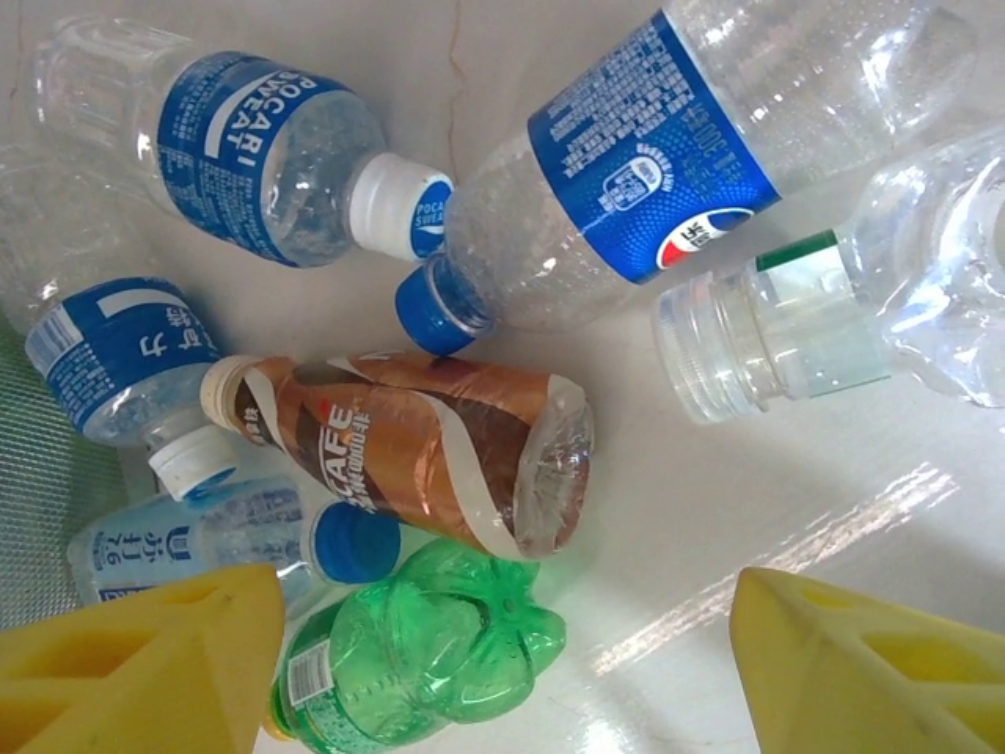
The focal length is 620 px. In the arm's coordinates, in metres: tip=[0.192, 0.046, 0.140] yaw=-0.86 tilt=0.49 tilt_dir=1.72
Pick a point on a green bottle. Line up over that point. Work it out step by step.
Green bottle: at (445, 643)
Where the gripper would land: (663, 404)
Gap right in the image ~ -0.054 m
Gap up in the image ~ -0.074 m
Image right, in the arm's axes = (cos(yaw), sin(yaw)) = (cos(-0.86), sin(-0.86)) = (0.652, -0.758)
Image up, in the arm's axes = (-sin(yaw), cos(yaw)) = (0.758, 0.652)
Move = gap right * image right + gap up * image up = -0.054 * (0.652, -0.758) + (-0.074) * (0.758, 0.652) = (-0.091, -0.007) m
New position = tip + move = (0.192, 0.046) + (-0.091, -0.007) = (0.101, 0.039) m
Distance to move = sqrt((-0.091)**2 + (-0.007)**2) = 0.091 m
Lined up already (within 0.02 m)? 0.091 >= 0.02, so no
